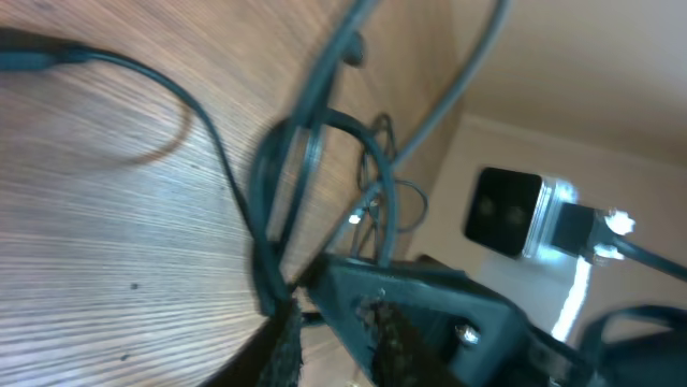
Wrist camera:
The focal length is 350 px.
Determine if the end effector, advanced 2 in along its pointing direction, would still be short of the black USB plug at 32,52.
yes
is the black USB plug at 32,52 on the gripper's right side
no
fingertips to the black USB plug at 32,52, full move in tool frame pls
5.4 in to the left, 2.4 in up and 3.7 in forward
